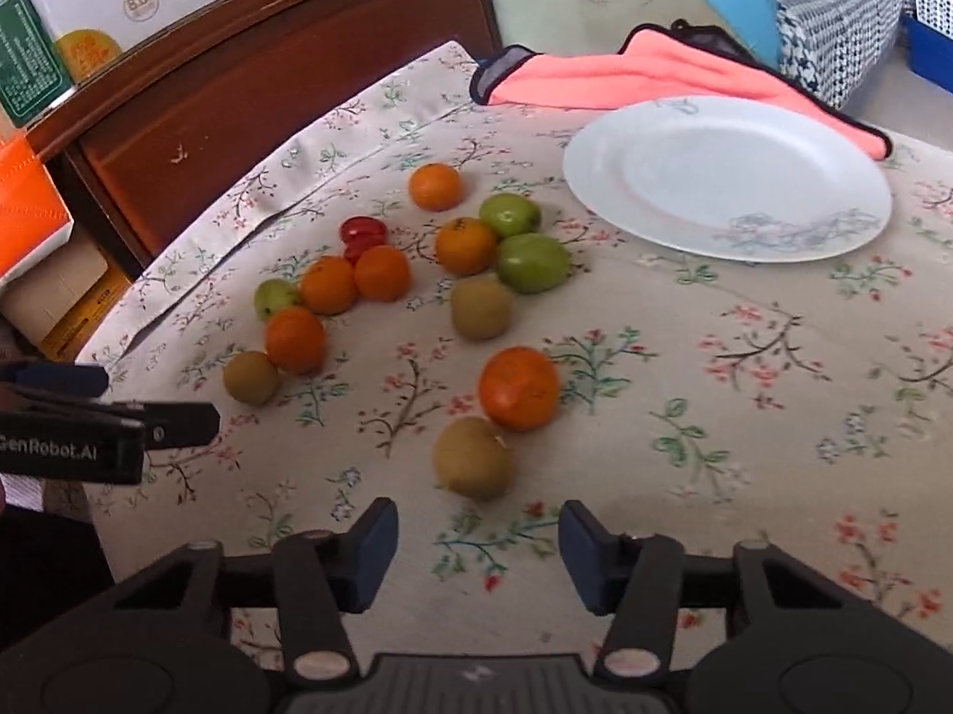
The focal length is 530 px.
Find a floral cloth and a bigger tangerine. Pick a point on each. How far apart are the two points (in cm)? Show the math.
Floral cloth: pixel (854, 410), depth ≈ 17.1 cm
Bigger tangerine: pixel (520, 388), depth ≈ 19.0 cm
Offset across the image ≈ 13.6 cm
Depth offset = 19.0 - 17.1 = 1.9 cm
Distance = √(offset across the image² + depth offset²) = √(13.6² + 1.9²) = 13.7 cm
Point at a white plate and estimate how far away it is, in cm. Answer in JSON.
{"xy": [716, 177], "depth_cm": 27.4}
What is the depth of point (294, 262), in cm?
32.3
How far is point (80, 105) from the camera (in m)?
0.25
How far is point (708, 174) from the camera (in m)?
0.28
